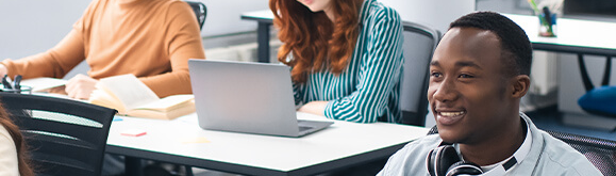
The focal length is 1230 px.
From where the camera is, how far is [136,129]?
335cm

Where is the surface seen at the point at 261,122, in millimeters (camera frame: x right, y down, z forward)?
(-123, 89, 3221)

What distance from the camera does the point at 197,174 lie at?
17.3 ft

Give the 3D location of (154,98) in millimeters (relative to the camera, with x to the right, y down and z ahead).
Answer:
(-462, 32, 3685)

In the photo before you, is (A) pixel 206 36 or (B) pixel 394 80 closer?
(B) pixel 394 80

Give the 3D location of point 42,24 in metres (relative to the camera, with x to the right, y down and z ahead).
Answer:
(-1.05, -0.25, 4.77)

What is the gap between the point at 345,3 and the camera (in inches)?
140

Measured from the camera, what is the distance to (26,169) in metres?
2.37

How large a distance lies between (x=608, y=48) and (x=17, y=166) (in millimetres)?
2848

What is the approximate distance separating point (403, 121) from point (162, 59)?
0.91m

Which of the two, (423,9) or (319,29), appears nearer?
(319,29)

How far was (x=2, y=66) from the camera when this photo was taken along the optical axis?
3.98 m

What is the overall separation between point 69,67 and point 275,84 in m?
1.46

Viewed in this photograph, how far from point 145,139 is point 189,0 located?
2166 mm

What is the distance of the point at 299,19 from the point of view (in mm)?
3697

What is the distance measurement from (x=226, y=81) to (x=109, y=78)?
63 centimetres

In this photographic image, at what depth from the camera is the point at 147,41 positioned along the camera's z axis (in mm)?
4107

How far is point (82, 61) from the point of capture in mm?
4485

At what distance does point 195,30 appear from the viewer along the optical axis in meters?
4.09

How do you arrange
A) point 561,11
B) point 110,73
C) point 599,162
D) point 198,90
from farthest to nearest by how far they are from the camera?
point 561,11, point 110,73, point 198,90, point 599,162

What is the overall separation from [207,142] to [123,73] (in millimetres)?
1078

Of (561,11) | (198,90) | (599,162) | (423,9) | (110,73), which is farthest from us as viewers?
(561,11)

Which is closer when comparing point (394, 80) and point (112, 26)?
point (394, 80)
